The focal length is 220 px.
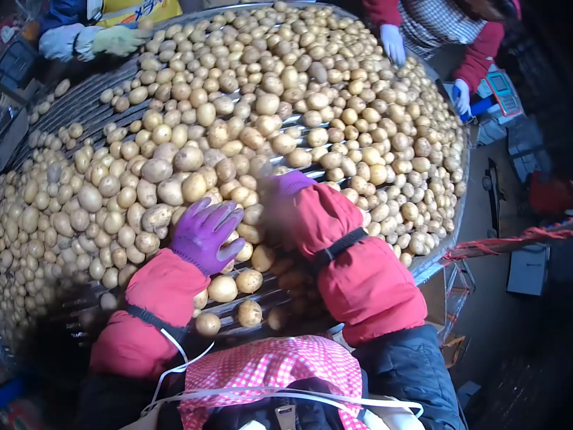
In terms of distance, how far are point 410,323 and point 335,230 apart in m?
0.17

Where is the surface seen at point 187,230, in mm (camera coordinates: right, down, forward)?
(-158, 25, 328)

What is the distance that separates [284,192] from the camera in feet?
1.23

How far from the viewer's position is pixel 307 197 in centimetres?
32.5

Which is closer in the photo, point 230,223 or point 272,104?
point 230,223

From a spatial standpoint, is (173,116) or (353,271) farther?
(173,116)

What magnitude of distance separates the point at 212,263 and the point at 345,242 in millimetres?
214

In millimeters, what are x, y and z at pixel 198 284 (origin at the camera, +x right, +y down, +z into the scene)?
(-144, 116, 332)

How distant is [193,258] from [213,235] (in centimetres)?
5.0

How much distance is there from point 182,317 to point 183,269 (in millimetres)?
83

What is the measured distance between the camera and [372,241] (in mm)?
294

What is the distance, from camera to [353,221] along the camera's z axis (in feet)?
1.00

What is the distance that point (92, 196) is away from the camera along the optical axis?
301mm

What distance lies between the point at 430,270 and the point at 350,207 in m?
0.40

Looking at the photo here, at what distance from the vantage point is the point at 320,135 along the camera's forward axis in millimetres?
491

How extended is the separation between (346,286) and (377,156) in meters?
0.37

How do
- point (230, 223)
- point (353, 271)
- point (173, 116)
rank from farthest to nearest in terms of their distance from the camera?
point (173, 116) → point (230, 223) → point (353, 271)

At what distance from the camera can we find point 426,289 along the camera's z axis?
19.23 inches

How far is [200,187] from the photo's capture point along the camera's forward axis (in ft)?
1.18

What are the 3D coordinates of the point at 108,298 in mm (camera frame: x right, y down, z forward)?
(-389, 186, 344)

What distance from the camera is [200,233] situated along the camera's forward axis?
32.7 cm

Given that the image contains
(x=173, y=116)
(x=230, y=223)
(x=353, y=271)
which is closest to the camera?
(x=353, y=271)

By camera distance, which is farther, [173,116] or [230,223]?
[173,116]
